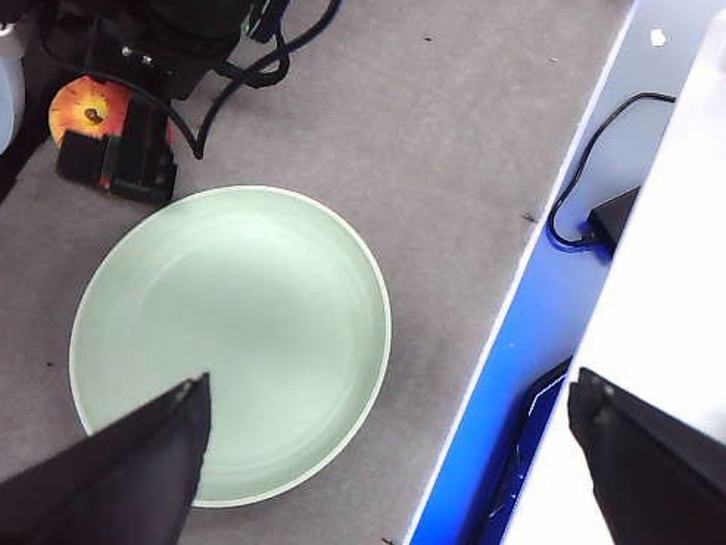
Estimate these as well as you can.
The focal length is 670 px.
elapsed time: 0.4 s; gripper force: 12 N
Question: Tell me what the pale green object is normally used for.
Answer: It is normally used for serving or holding food.

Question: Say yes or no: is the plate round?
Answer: Yes, it is.

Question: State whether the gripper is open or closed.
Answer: The gripper is open.

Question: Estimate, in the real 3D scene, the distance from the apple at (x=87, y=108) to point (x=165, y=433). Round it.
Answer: approx. 38 centimeters

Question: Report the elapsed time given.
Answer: 0.4 s

